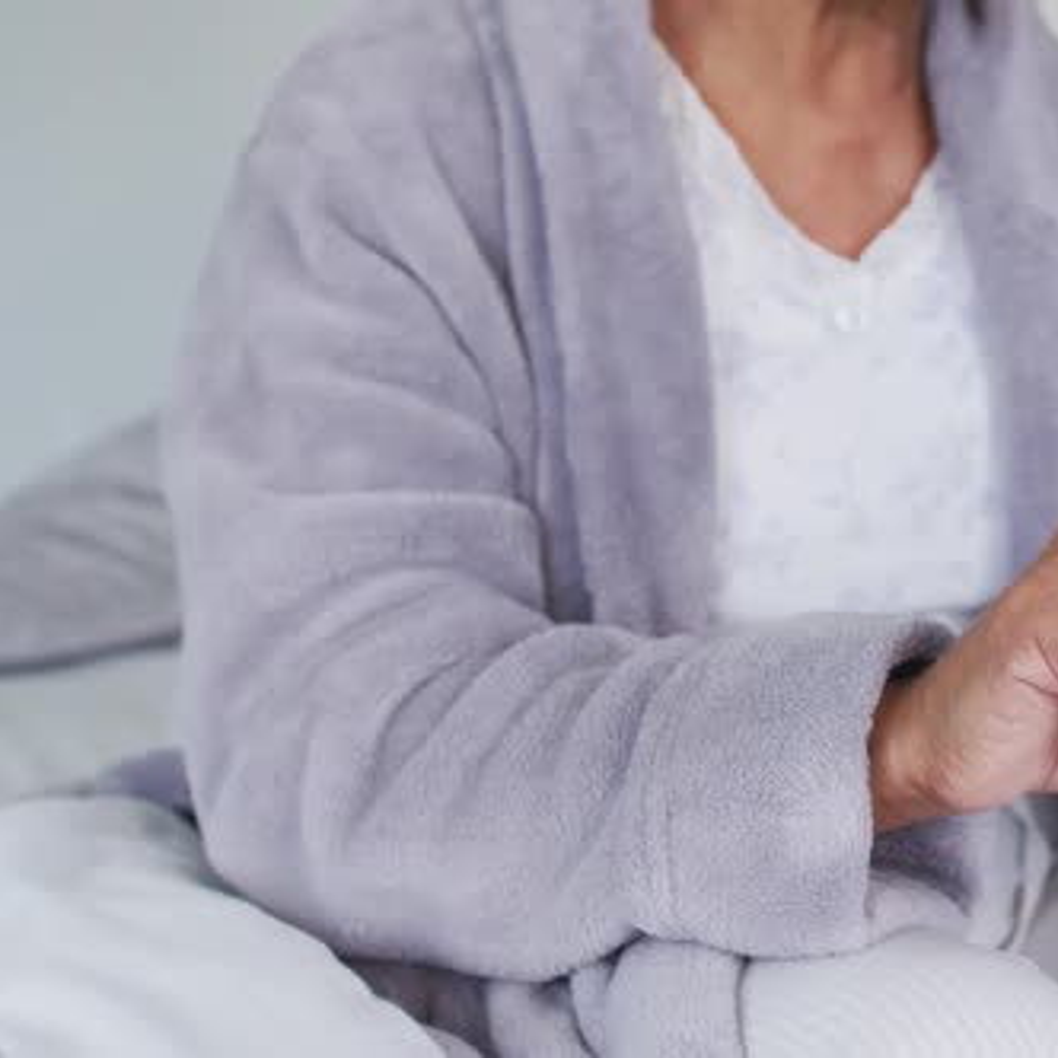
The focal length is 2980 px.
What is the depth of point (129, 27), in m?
1.84
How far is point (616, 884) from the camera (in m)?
0.93
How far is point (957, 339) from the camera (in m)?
1.15
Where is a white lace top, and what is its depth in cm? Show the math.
Location: (839, 396)
Opposite edges: (661, 52), (909, 607)
Span in the image = √((909 − 661)² + (607 − 52)²) = 608 px
Physical span ≈ 23.1 cm
Depth = focal length × physical span / span in the image = 2980 × 23.1 / 608 = 113.2 cm
